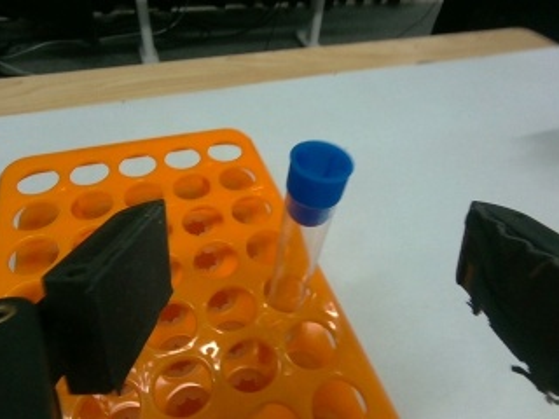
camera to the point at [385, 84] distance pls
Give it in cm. ~37.1 cm.
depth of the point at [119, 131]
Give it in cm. ~28.2 cm.
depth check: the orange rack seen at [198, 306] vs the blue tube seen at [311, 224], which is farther The orange rack.
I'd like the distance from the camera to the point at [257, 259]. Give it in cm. ~16.2 cm.
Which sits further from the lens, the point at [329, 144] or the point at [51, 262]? The point at [51, 262].
